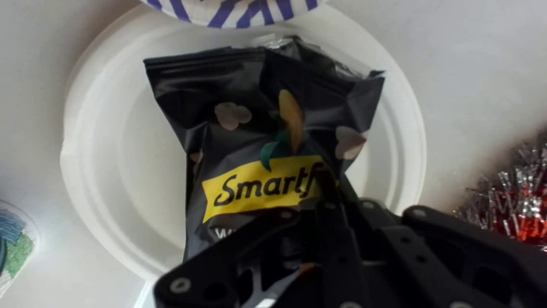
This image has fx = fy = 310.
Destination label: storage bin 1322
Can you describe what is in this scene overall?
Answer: A black Smartfood packet with a yellow label lies on a round white plate on a pale surface. A white item with purple-blue stripes is partly visible at the top, and shiny silver and red tinsel is at the right edge. Part of a round item with blue and green contents shows at the left edge.
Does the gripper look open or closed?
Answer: The gripper looks closed or nearly closed.
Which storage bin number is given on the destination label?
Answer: Bin 1322
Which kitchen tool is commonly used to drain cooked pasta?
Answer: A colander
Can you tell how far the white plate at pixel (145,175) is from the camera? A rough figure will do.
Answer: Approx. 9 in
